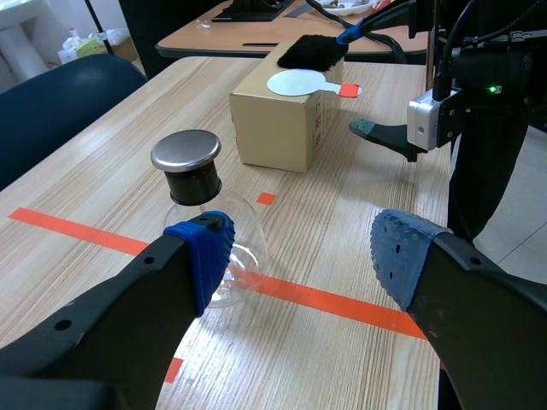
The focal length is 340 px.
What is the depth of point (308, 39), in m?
0.46
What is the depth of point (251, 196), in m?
0.42
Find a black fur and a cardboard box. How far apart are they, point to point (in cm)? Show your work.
Black fur: at (318, 53), depth ≈ 43.4 cm
Cardboard box: at (282, 130), depth ≈ 41.0 cm
Offset in the image plane ≈ 11.6 cm
Depth offset = 43.4 - 41.0 = 2.4 cm
Straight-line distance = sqrt(offset in the image plane^2 + depth offset^2) = sqrt(11.6^2 + 2.4^2) = 11.8 cm
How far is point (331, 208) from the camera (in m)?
0.39
